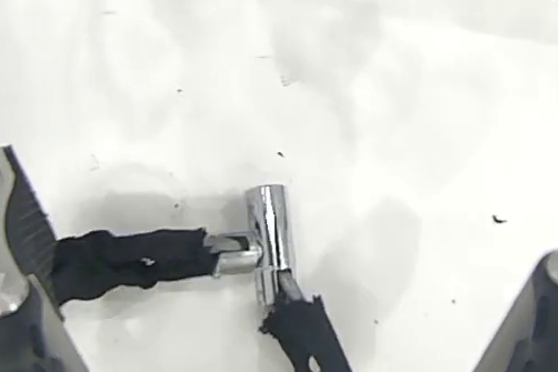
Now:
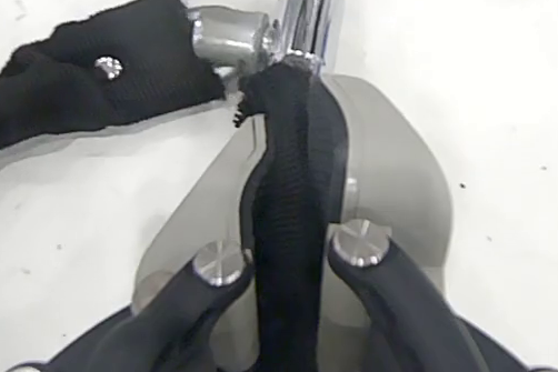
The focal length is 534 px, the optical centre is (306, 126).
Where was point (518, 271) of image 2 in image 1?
out of view
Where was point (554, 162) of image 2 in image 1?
[434, 311]
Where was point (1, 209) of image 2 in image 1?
[74, 313]
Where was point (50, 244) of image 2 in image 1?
[107, 341]
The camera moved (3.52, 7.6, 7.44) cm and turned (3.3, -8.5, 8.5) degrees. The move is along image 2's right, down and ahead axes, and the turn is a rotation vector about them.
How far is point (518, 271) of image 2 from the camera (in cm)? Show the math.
Match in image 1: out of view, so can't triangulate
Depth ≈ 14.3 cm
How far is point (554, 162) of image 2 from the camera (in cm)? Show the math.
Match in image 1: (434, 311)
Lens distortion: small
With the camera's turn undone = (434, 311) rotated by (-3.3, 8.5, -8.5) degrees = (556, 328)
Parallax in y = 328 - 162 = 166 px
Pixels from centre = 328 - 126 = 202 px
Depth = (focal length × move down - pixels from centre × move ahead) / parallax = (534 × 7.6 - 202 × 7.44) / 166 = (4058.4 - 1502.88) / 166 = 2555.52 / 166 = 15.4 cm
